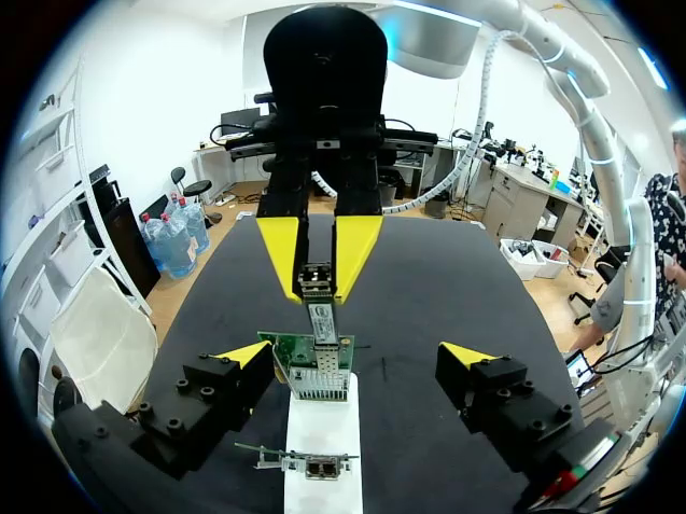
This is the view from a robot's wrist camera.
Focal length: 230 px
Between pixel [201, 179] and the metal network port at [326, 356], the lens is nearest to the metal network port at [326, 356].
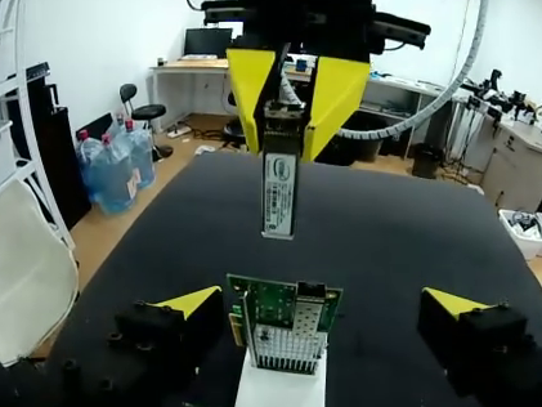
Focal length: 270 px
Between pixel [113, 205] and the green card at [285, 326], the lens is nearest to the green card at [285, 326].
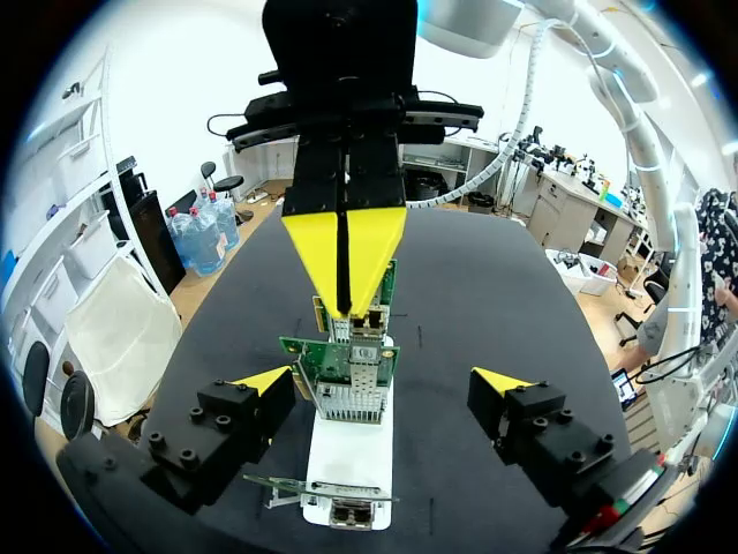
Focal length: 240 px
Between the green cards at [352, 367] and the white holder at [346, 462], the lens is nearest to the green cards.
